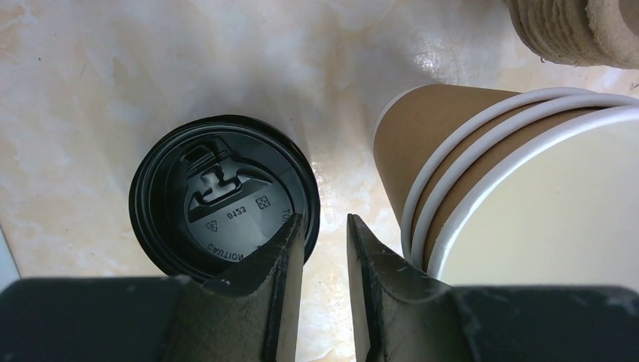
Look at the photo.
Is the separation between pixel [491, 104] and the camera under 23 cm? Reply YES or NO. YES
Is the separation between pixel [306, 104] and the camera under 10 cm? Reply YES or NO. NO
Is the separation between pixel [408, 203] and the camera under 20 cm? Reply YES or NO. YES
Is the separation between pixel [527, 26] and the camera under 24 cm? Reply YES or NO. YES
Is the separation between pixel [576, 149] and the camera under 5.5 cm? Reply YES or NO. NO
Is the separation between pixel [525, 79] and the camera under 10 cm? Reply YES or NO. NO
